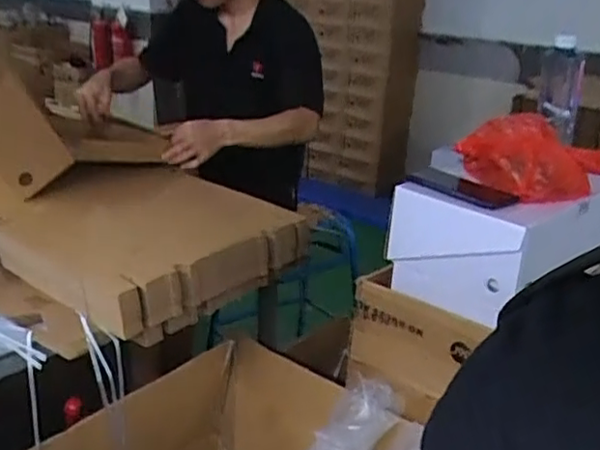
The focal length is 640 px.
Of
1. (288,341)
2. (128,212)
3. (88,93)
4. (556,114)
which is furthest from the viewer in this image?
(288,341)

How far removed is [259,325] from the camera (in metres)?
2.15

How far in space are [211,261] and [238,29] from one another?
3.007ft

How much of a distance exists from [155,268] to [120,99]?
599 mm

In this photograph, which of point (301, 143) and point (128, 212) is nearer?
point (128, 212)

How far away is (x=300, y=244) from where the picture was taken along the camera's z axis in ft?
3.61

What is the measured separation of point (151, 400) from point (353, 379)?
343mm

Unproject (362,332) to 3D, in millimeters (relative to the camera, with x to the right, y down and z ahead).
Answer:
(102, 175, 1040)

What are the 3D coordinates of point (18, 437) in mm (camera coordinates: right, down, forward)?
(-395, 299, 908)

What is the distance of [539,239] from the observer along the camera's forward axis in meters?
0.89

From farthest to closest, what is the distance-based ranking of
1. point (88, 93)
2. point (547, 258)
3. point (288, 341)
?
point (288, 341) > point (88, 93) > point (547, 258)

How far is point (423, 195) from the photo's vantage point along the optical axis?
93.2cm

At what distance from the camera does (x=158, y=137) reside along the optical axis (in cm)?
128.9

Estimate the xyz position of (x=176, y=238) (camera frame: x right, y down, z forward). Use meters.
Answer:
(-0.235, 0.025, 1.225)

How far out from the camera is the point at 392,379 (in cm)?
102.7

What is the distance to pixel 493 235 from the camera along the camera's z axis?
880mm

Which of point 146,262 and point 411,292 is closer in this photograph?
point 411,292

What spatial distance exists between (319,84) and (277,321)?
3.020 feet

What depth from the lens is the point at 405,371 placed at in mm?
1015

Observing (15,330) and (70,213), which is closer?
(15,330)

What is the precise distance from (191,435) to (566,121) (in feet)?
2.91

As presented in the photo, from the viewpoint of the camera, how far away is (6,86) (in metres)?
0.96

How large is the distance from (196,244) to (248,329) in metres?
0.96
